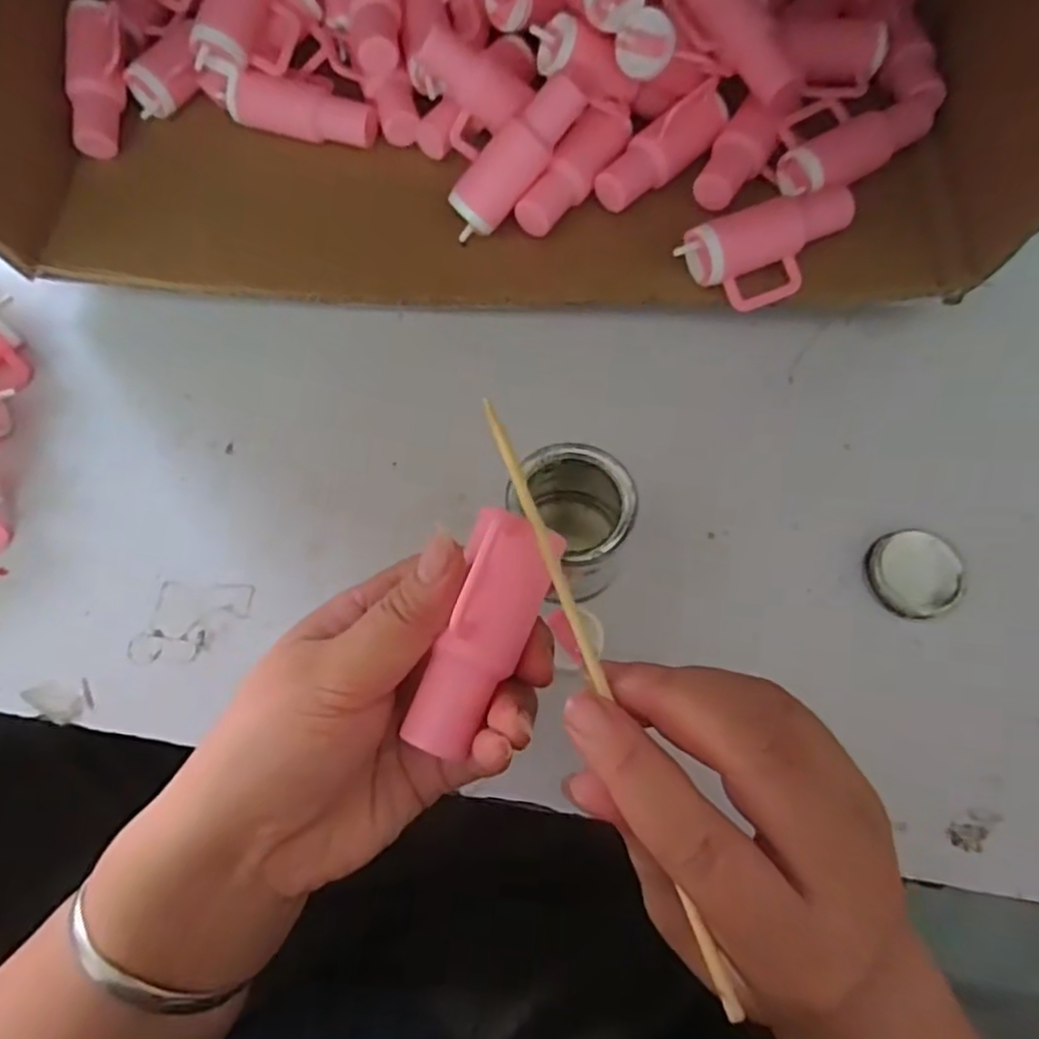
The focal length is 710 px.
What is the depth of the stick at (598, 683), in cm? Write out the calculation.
Edge pixels: (489, 401), (739, 1022)
True span ≈ 18.3 cm
Apparent span = √((739 − 489)² + (1022 − 401)²) = 669 px
Distance from the camera = focal length × true span ÷ apparent span = 710 × 18.3 ÷ 669 = 19.4 cm
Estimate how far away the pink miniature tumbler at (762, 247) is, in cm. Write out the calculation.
Edge pixels: (675, 256), (852, 194)
True span ≈ 9.4 cm
Apparent span = √((852 − 675)² + (256 − 194)²) = 188 px
Distance from the camera = focal length × true span ÷ apparent span = 710 × 9.4 ÷ 188 = 35.5 cm
